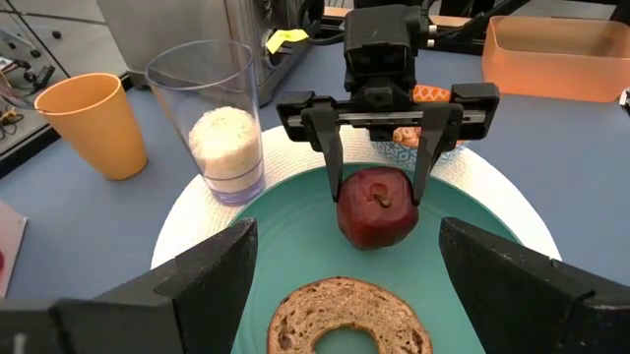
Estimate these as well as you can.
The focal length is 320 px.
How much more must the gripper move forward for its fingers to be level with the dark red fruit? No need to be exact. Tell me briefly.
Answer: Approx. 5 in.
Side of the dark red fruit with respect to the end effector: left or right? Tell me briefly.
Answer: The dark red fruit? right.
